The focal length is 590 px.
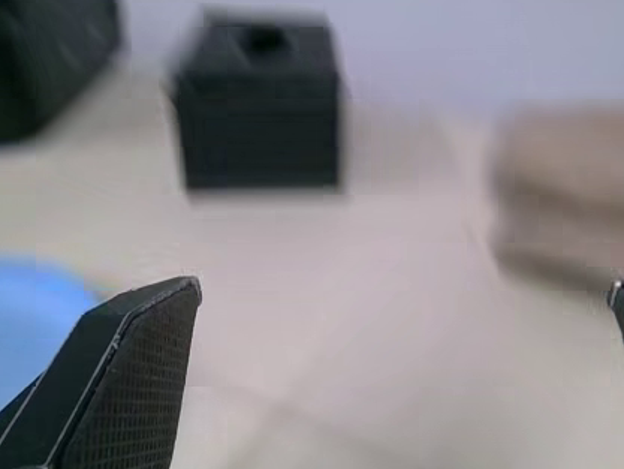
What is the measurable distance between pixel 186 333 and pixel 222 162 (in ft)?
1.13

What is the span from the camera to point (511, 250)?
0.35 meters

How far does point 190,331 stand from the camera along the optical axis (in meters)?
0.10

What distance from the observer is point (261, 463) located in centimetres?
24.0

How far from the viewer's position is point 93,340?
71 mm

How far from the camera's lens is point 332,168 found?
1.475ft

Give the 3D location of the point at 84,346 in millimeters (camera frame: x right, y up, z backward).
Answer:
(-27, -13, -70)

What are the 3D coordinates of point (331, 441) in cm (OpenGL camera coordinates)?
(0.8, -8.9, -25.0)

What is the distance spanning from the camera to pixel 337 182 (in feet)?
1.50

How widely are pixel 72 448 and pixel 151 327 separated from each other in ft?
0.07

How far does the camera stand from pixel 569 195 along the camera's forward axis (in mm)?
343

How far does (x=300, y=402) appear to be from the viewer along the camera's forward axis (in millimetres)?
269

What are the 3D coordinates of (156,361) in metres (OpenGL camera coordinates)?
(-0.021, -0.017, -0.079)

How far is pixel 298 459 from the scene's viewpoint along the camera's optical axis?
0.793 ft
